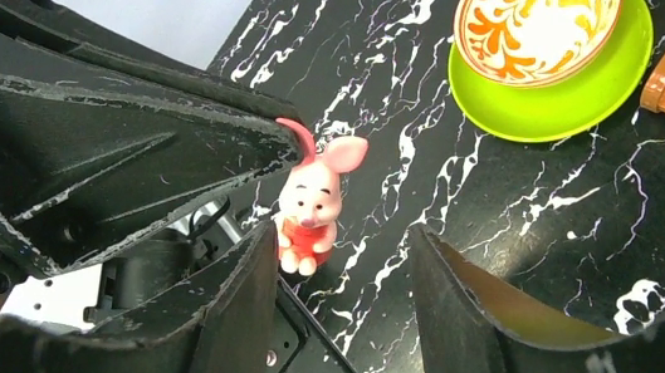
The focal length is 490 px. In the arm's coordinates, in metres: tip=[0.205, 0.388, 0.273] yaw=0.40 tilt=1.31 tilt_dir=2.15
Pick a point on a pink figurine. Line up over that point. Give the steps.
Pink figurine: at (313, 196)
Where the gripper would land: (547, 309)
Gap right in the picture ≈ -0.006 m
Gap up in the picture ≈ 0.011 m
Picture right, in the arm's axes = (cos(yaw), sin(yaw)) = (cos(0.40), sin(0.40)) = (0.921, 0.389)
Picture up, in the arm's axes = (-sin(yaw), cos(yaw)) = (-0.389, 0.921)
Move = gap right * picture right + gap up * picture up = -0.006 * (0.921, 0.389) + 0.011 * (-0.389, 0.921) = (-0.010, 0.008) m
Target = tip + move = (0.205, 0.388) + (-0.010, 0.008) = (0.195, 0.396) m
Distance to move = sqrt((-0.010)^2 + 0.008^2) = 0.013 m
Lined up to begin with (within 0.02 m)? 0.013 < 0.02, so yes
